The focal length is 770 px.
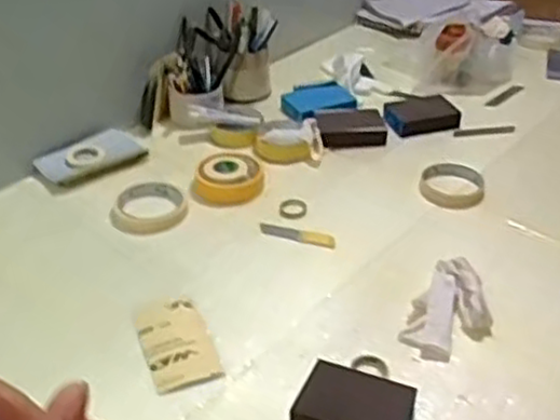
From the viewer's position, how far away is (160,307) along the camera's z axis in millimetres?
813

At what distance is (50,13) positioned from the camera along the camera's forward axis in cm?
122.8

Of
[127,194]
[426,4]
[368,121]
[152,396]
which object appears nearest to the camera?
[152,396]

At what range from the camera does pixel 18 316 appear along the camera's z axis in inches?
31.16

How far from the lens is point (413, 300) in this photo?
0.802 metres

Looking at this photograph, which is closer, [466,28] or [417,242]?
[417,242]

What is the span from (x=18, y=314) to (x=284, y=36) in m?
0.962

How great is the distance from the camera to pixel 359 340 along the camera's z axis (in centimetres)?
77.9

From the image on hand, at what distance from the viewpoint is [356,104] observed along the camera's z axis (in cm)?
116.0

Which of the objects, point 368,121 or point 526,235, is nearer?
point 526,235

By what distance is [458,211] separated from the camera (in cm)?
95.0

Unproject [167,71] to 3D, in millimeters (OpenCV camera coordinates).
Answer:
(-164, -202, 1143)

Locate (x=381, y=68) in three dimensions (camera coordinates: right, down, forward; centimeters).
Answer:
(16.8, -23.4, 128.6)

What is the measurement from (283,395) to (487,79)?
704mm

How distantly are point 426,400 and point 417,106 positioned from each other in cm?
55.4

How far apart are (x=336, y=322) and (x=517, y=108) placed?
53.5 centimetres

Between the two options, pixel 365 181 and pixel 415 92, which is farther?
pixel 415 92

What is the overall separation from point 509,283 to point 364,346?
0.183 metres

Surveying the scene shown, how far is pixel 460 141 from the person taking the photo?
3.537 ft

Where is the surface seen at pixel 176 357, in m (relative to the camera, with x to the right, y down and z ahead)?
(-0.101, 0.144, 0.753)

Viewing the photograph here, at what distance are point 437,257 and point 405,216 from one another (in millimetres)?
102

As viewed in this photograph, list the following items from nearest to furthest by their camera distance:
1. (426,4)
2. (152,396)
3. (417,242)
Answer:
1. (152,396)
2. (417,242)
3. (426,4)

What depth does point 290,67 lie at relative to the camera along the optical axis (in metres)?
1.260
